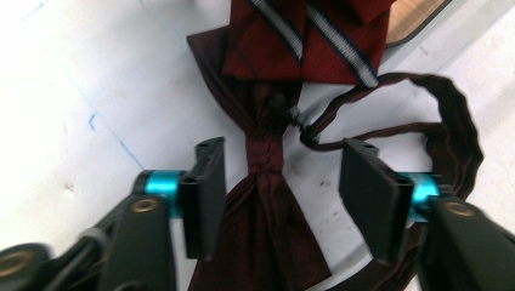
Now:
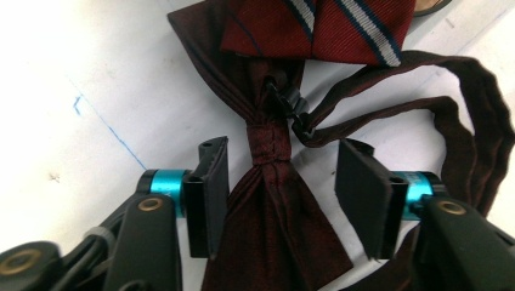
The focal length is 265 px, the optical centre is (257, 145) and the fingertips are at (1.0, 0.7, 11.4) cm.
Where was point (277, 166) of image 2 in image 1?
[270, 176]
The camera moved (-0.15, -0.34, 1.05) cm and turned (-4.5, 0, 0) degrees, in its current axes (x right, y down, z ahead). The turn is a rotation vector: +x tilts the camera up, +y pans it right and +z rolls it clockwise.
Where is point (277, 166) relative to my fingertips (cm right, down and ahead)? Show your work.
Match in image 1: (270, 176)
Lens distortion: small
With the camera's turn undone = (270, 176) rotated by (4.5, 0, 0) degrees = (270, 155)
Disparity in y = 155 - 166 = -11 px
Pixels from centre = 155 - 145 = 10 px
Depth = (focal length * move down - pixels from centre * move ahead) / disparity = (265 * (-0.34) - 10 * 1.05) / (-11) = (-90.1 - 10.5) / (-11) = -100.6 / (-11) = 9.1 cm
Right of the camera = (x - centre x) * depth / focal length = (277 - 257) * 9.1 / 265 = 0.7 cm
Down from the camera = (y - centre y) * depth / focal length = (166 - 145) * 9.1 / 265 = 0.7 cm
Offset = (right, down, depth) - fingertips = (0.7, 0.7, 9.1) - (1.0, 0.7, 11.4) = (-0.3, 0.0, -2.3) cm
If I closed now, would that point be between the fingertips? yes
